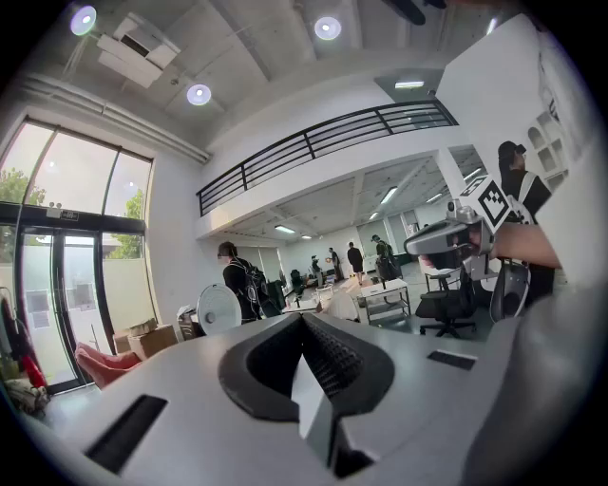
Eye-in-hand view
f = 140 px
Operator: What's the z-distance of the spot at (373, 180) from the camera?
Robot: Estimated at 302.8cm.
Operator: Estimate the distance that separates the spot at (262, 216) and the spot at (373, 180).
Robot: roughly 290.5cm
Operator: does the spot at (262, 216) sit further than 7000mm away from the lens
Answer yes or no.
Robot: no
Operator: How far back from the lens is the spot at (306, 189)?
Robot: 229.2cm, roughly.
